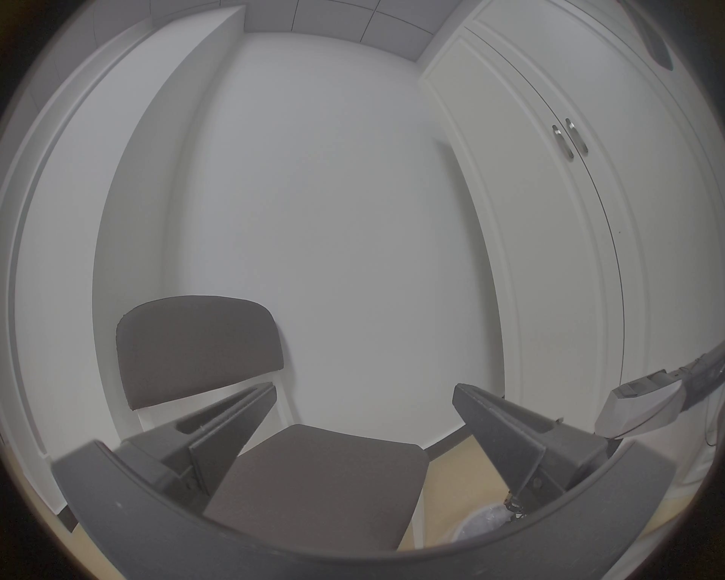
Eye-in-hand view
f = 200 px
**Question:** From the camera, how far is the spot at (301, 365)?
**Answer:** Depth: 552mm.

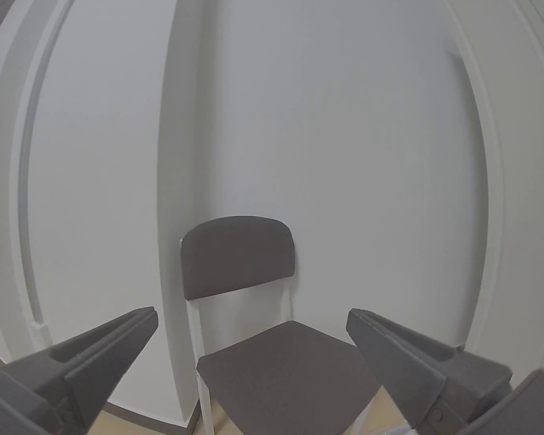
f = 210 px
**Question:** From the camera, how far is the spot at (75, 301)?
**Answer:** Depth: 469mm.

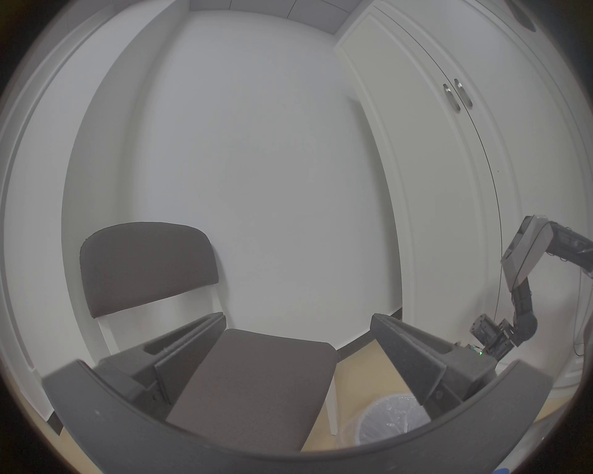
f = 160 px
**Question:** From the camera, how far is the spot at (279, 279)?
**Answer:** Depth: 613mm.

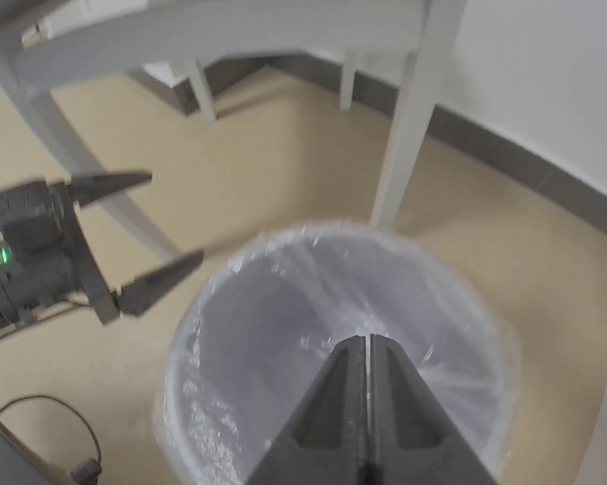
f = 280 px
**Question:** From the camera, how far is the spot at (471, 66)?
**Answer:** Depth: 366mm.

